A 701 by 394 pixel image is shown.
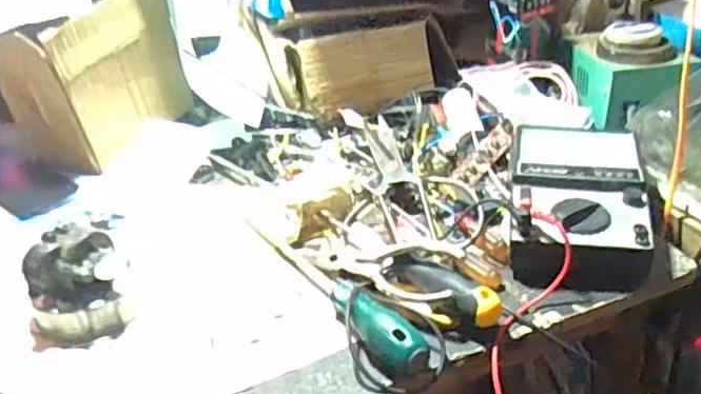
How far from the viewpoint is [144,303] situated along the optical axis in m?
0.537

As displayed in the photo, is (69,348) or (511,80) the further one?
(511,80)

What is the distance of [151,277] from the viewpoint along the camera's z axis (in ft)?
1.856

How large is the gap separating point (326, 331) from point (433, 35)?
39.0 centimetres

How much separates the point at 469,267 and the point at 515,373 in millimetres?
130

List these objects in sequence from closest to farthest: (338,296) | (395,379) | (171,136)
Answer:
1. (395,379)
2. (338,296)
3. (171,136)

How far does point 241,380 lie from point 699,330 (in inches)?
15.62

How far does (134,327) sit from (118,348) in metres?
0.022

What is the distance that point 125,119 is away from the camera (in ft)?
2.319

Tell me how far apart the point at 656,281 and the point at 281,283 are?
0.288 metres

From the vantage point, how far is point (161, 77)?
2.430 ft

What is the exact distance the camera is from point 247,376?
0.455 metres

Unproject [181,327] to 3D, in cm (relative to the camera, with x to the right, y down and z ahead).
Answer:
(-11.8, 9.4, 50.4)

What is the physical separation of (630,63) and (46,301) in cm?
54.2

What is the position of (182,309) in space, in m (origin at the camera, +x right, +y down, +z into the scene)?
(-0.123, 0.085, 0.527)

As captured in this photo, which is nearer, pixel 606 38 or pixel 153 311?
pixel 153 311

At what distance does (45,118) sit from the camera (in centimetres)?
66.3

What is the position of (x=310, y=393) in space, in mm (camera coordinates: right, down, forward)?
(-25, 125, 435)

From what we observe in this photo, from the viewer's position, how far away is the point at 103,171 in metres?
0.684

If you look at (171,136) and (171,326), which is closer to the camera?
(171,326)

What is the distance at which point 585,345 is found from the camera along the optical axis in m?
0.545

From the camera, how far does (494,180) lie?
61.6 cm

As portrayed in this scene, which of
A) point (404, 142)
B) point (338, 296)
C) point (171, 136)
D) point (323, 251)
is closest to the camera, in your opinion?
point (338, 296)
